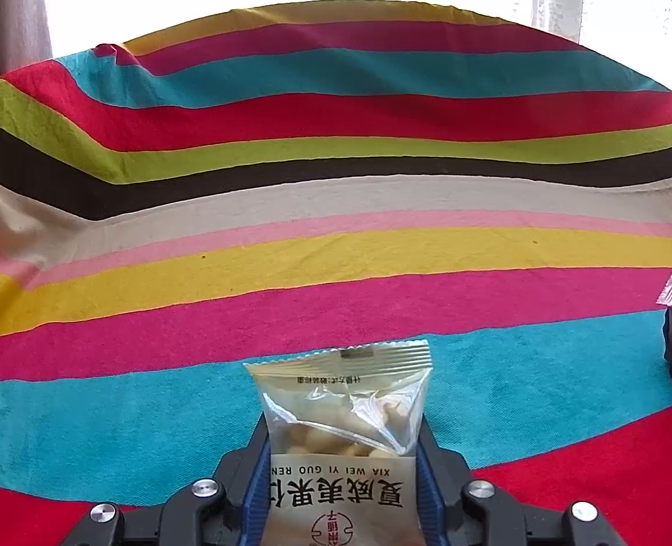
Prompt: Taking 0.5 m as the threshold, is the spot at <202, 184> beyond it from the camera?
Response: no

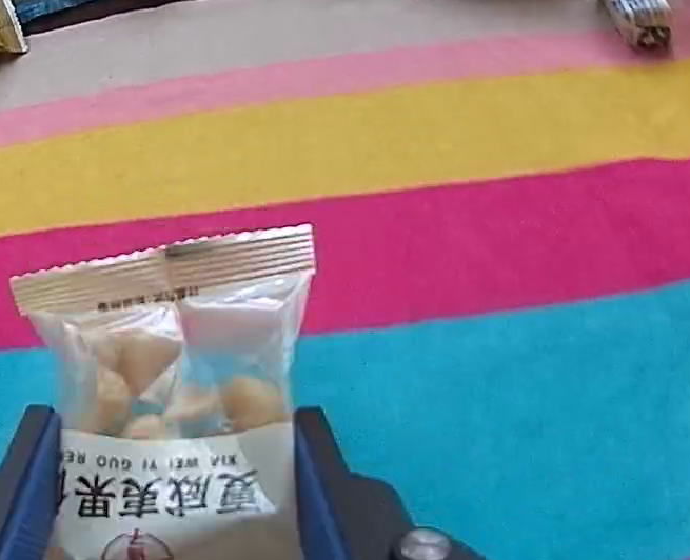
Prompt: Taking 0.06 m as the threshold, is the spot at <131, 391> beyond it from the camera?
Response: yes

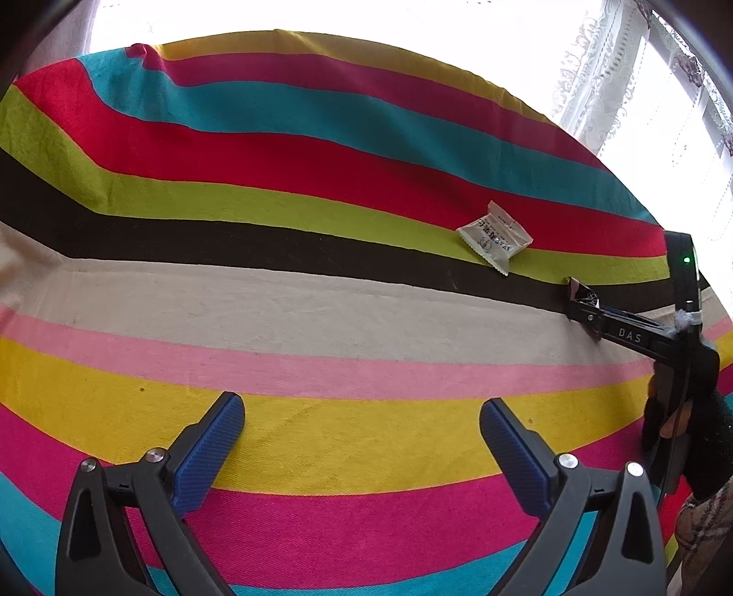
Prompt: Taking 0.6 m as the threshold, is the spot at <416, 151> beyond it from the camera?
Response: no

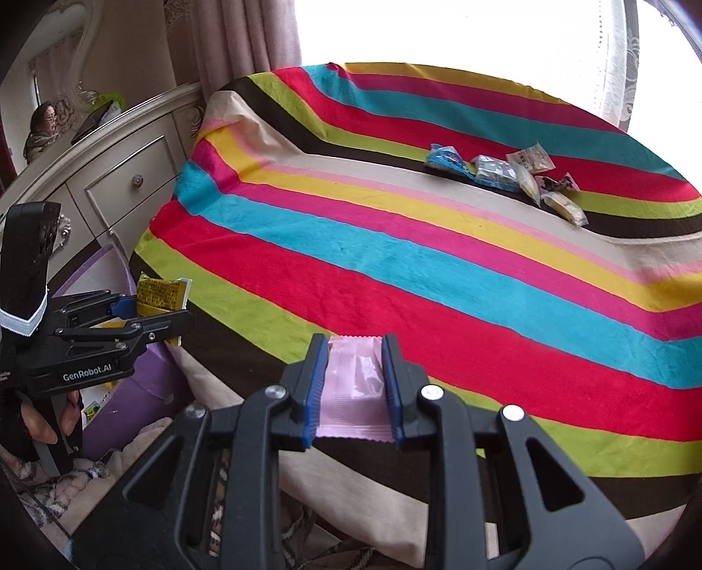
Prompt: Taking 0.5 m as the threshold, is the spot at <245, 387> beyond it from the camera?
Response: no

